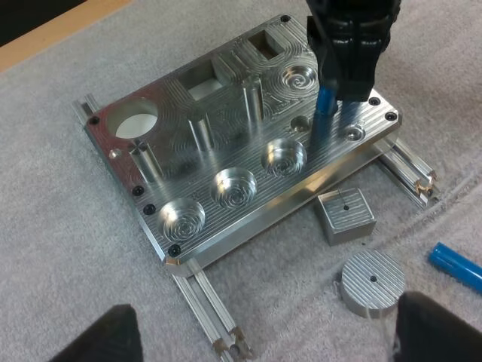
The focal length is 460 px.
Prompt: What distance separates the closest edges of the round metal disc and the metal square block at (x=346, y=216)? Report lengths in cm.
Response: 2.1 centimetres

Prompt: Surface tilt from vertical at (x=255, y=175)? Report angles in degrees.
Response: 88°

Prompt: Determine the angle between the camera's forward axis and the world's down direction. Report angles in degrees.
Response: 31°

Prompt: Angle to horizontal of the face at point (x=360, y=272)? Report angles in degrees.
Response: 2°

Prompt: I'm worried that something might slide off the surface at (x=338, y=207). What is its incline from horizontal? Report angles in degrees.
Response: 2°

